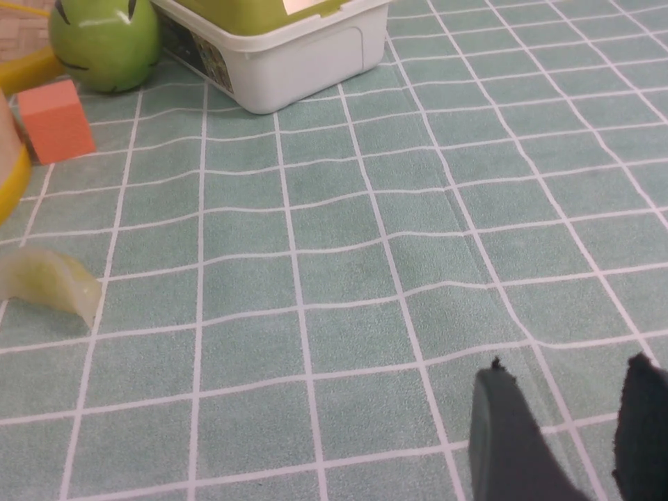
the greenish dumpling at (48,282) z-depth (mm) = 297
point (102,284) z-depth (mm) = 321
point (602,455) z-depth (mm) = 240
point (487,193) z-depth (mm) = 362
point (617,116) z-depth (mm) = 416
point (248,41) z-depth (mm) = 394
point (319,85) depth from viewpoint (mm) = 452
